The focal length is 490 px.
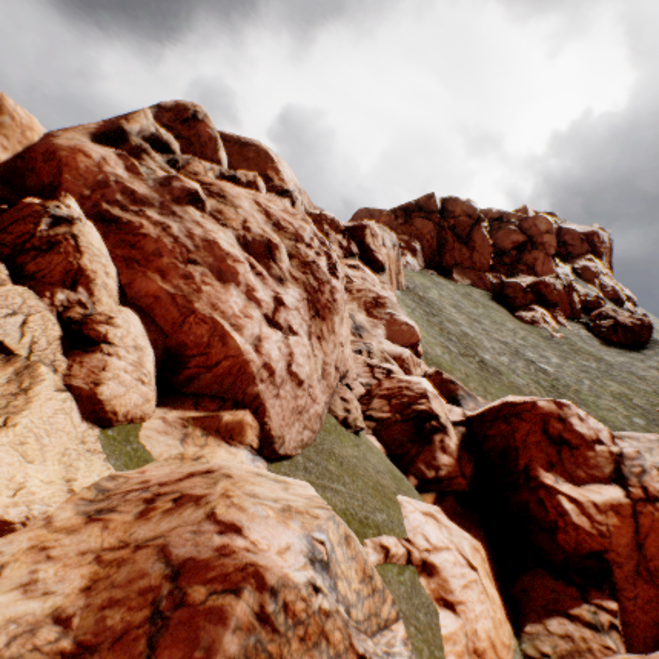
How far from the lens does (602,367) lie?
5018 cm

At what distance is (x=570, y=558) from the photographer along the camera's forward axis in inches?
475

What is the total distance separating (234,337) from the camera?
33.0 feet

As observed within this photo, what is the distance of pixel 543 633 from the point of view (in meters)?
10.5

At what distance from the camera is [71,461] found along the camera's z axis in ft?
22.2

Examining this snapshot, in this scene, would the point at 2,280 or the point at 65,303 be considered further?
the point at 65,303

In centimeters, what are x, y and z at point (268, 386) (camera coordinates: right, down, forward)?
(-128, 120, 1019)

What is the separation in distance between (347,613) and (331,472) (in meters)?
5.69

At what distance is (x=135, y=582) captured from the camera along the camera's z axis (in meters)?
4.53

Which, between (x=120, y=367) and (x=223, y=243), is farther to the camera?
(x=223, y=243)

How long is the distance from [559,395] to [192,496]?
39797 mm

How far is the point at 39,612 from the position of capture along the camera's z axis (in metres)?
4.29

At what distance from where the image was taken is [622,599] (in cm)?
1174

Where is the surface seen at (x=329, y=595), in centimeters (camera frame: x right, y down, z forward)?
(0, 250, 449)

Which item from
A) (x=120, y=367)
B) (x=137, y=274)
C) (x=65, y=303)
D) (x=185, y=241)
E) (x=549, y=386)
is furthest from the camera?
(x=549, y=386)

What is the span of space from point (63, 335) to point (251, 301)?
3881mm

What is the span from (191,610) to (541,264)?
76.9 metres

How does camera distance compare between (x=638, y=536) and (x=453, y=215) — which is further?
(x=453, y=215)

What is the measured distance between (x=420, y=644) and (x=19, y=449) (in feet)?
23.1

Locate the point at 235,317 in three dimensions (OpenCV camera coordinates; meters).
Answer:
(-2.00, -0.24, 10.49)

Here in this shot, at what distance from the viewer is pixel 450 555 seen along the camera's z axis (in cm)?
1038

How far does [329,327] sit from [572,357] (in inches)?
1803

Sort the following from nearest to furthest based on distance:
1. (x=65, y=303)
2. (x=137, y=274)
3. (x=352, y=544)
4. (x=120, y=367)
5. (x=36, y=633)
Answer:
(x=36, y=633) → (x=352, y=544) → (x=120, y=367) → (x=65, y=303) → (x=137, y=274)
